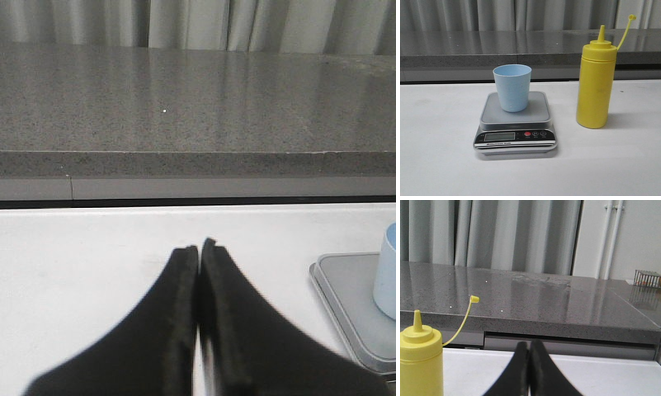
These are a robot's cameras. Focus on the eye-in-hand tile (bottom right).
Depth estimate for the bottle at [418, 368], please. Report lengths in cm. It's about 31.0 cm away.
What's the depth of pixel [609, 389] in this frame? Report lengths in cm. It's roughly 50.9 cm from the lens.
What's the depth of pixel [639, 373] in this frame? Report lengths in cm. Roughly 57.5 cm.
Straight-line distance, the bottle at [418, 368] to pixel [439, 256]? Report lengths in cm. I get 95.3 cm.
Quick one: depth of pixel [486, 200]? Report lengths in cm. It's 110.8 cm away.
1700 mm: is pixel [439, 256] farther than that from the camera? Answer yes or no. No
